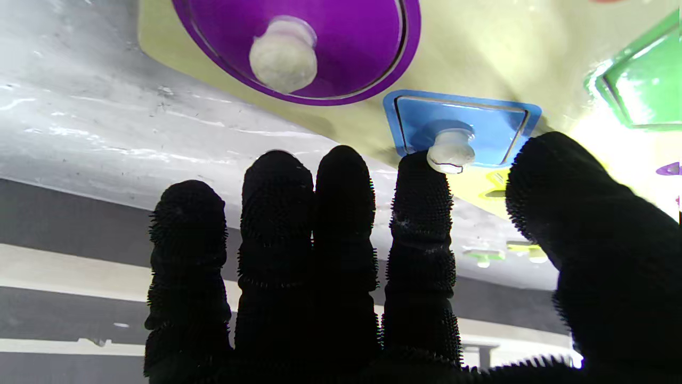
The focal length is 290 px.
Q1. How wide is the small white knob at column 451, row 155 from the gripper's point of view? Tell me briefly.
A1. Close to 1.3cm.

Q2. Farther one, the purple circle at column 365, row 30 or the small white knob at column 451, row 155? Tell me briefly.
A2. The small white knob is deeper.

